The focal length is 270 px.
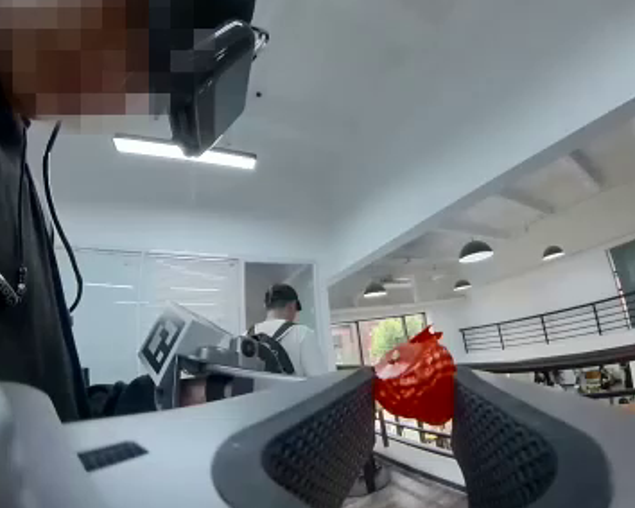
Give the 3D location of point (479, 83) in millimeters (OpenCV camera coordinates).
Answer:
(995, -1162, 1376)

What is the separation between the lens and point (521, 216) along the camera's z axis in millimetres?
4311

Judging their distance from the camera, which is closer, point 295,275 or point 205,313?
point 205,313

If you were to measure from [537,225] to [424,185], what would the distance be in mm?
5005

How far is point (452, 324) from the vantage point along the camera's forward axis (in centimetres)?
694.4

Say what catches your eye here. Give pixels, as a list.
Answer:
- small red strawberry (417,377)

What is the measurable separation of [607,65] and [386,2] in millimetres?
1614

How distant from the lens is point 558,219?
4.21m

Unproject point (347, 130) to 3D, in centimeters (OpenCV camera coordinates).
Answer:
(26.1, -132.6, 277.2)

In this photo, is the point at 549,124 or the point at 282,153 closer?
the point at 549,124

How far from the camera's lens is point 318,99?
2.44 metres

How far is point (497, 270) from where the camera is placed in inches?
225.37

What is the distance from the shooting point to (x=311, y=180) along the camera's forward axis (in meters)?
3.53

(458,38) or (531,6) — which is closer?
(531,6)

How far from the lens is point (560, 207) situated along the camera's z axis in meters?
3.95

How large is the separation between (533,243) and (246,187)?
592.2cm

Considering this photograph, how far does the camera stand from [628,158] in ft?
7.68

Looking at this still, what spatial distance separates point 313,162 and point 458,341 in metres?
6.43
